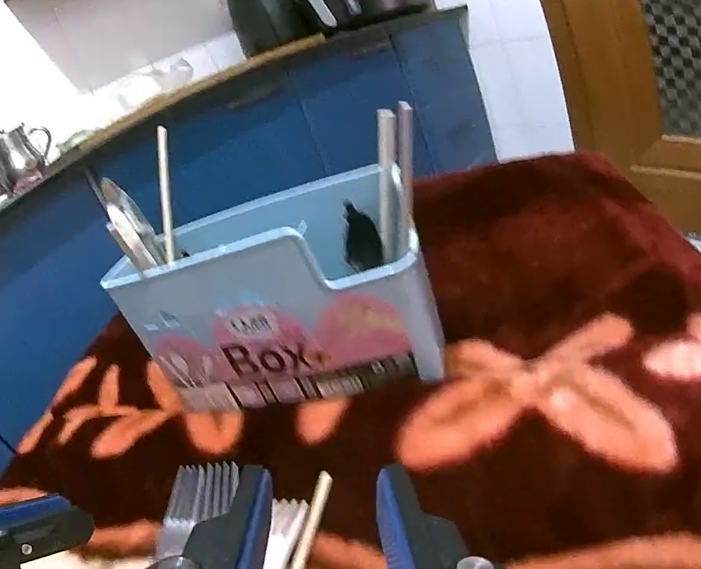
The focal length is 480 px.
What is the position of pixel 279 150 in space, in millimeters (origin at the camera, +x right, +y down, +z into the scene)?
(-144, -282, 972)

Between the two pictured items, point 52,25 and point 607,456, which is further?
point 52,25

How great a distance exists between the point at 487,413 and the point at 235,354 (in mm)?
148

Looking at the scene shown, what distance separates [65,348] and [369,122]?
85.0 centimetres

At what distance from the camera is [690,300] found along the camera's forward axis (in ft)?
0.824

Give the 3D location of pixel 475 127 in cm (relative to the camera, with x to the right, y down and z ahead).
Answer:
(41.0, -52.4, 149.6)

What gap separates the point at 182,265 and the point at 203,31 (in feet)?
4.454

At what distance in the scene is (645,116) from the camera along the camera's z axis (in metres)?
1.176

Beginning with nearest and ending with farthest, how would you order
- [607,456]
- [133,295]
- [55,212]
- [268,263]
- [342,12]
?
[607,456], [268,263], [133,295], [55,212], [342,12]

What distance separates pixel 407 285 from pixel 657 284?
17.2 cm

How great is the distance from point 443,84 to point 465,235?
1115 mm

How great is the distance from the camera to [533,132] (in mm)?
1478

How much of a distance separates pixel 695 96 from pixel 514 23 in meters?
0.582

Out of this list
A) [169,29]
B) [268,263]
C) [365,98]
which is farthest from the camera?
[169,29]

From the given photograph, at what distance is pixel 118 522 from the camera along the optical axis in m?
0.242

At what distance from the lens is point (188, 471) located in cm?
25.9

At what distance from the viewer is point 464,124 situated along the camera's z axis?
144.9cm

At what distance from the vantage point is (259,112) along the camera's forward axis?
0.925 meters

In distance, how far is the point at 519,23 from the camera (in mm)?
1275

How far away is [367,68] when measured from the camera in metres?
1.120

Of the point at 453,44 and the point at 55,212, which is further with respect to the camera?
the point at 453,44

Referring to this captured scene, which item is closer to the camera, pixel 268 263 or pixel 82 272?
pixel 268 263

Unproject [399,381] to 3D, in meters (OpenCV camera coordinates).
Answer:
(0.029, 0.057, 0.279)
